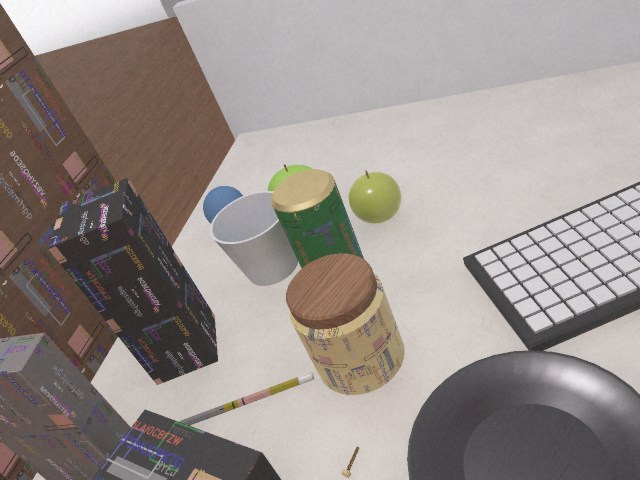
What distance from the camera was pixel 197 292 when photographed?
2.077 ft

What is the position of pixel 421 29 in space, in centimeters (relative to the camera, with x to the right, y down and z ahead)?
(13.9, -28.9, 81.8)

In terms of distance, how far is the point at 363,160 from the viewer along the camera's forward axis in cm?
81.5

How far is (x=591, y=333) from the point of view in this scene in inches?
19.44

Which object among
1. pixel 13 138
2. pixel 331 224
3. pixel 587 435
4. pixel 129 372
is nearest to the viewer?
pixel 587 435

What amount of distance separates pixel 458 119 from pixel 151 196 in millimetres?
2208

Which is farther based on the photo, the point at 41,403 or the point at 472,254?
the point at 472,254

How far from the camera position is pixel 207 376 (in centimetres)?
59.9

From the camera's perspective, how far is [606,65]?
0.79 meters

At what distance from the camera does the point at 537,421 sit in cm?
44.7

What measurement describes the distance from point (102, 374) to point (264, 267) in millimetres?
213

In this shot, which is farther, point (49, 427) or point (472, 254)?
point (472, 254)

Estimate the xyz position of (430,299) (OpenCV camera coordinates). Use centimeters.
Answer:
(10.8, 5.8, 58.1)

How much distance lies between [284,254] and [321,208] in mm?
114

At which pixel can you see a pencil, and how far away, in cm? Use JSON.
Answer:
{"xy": [249, 399], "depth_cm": 55.0}

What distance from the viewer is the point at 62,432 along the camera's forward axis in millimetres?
490

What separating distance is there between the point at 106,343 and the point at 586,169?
0.87 m

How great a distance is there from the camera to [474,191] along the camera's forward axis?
0.69 meters

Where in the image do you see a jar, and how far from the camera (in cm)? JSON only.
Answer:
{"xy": [345, 323], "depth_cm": 46.6}
